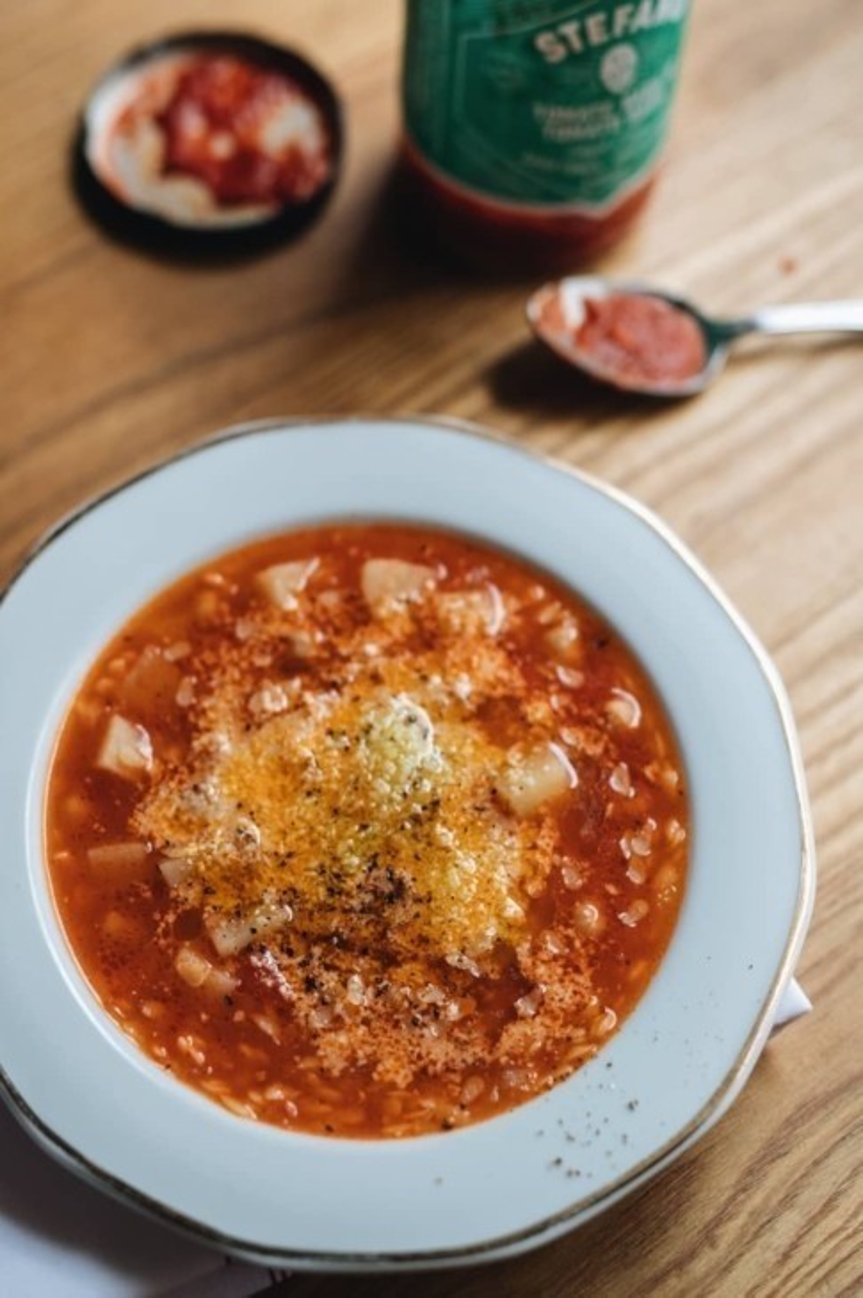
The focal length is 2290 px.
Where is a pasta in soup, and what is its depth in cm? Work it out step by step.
Position in the image: (367, 829)
Edges: (47, 808), (682, 856)
Span in the image = √((682 − 47)² + (856 − 808)²) = 637 px
True span ≈ 16.0 cm
Depth = focal length × true span / span in the image = 2290 × 16.0 / 637 = 57.5 cm
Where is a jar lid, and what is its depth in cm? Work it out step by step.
Position in the image: (209, 146)
Edges: (73, 164), (340, 128)
Span in the image = √((340 − 73)² + (164 − 128)²) = 269 px
True span ≈ 8.5 cm
Depth = focal length × true span / span in the image = 2290 × 8.5 / 269 = 72.4 cm
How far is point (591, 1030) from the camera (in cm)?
55.0
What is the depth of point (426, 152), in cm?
68.6
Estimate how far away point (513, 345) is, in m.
0.694
